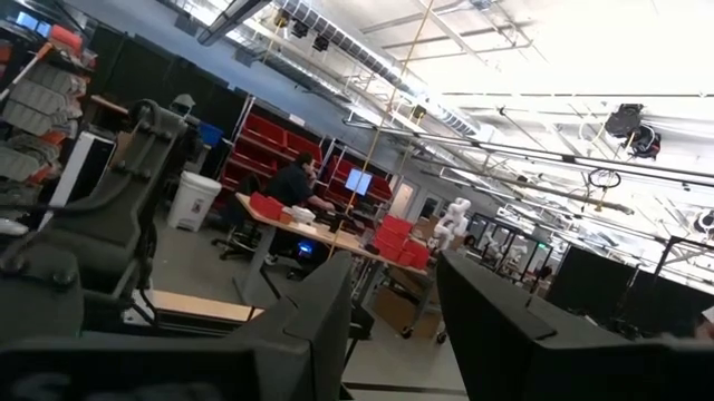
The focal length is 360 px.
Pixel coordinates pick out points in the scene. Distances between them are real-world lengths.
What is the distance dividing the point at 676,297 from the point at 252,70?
508.6 centimetres

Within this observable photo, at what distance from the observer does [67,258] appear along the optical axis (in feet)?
0.72

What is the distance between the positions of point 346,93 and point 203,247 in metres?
2.71

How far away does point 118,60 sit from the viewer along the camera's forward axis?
3431 mm

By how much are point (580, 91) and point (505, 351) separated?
4.16m

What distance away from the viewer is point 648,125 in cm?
351.8

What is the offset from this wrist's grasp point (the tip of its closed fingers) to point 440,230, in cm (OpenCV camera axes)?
(77.0, 24.2, 335.6)

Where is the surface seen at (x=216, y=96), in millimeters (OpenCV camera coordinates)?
(-1535, -1156, 3902)

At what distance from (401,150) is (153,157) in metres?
5.02

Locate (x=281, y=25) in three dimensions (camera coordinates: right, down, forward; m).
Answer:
(-0.916, -2.120, 4.283)

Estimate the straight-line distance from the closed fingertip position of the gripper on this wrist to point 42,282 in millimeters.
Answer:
211

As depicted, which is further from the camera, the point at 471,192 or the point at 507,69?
the point at 471,192

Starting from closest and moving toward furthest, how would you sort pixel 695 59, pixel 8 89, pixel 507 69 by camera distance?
pixel 8 89 < pixel 695 59 < pixel 507 69

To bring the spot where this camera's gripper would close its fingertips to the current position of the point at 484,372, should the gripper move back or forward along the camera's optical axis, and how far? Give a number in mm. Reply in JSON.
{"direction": "back", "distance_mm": 34}

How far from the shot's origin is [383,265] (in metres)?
3.40

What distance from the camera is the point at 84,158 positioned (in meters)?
1.85

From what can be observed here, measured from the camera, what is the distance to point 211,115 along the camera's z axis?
387.9 cm

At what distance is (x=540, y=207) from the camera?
4892mm

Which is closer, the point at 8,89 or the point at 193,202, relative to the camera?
the point at 8,89

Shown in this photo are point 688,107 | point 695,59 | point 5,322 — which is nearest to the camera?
point 5,322

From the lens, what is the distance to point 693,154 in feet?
11.67

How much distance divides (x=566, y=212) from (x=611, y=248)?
2.274 feet

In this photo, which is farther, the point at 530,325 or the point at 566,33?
the point at 566,33

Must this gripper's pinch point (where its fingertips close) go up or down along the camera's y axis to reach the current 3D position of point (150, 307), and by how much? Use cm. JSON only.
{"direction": "down", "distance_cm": 17.2}

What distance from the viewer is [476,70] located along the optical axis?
392.2 centimetres

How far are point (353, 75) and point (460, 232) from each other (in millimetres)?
2635

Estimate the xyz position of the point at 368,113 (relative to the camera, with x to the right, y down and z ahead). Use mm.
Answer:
(144, -1277, 5137)
